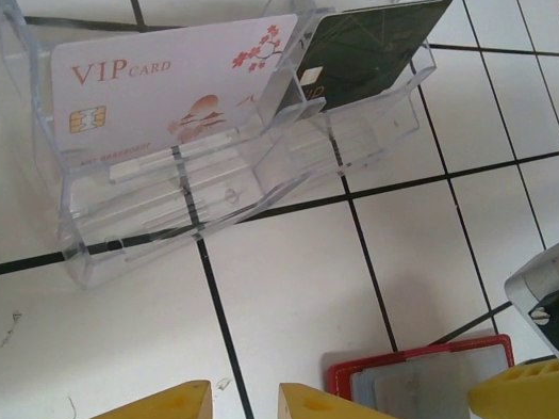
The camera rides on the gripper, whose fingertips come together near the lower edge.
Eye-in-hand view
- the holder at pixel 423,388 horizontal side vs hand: right
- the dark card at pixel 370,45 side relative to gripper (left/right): right
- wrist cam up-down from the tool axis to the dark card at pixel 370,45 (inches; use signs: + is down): -2.8
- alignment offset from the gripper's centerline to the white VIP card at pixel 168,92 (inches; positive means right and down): [-1.0, -2.2]
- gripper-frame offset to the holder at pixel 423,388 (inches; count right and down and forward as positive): [3.9, 3.8, 4.0]
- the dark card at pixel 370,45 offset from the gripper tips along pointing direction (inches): 5.4
